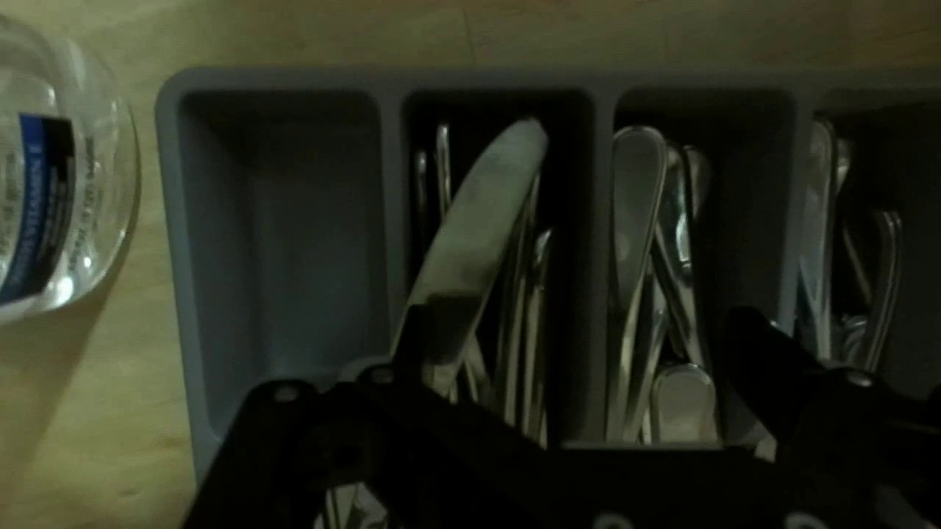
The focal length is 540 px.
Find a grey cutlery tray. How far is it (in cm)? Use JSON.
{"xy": [283, 235], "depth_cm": 20.6}
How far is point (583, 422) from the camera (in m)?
0.190
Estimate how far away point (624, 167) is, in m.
0.189
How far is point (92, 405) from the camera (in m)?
0.217
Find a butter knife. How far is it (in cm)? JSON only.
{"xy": [481, 212], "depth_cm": 15.5}
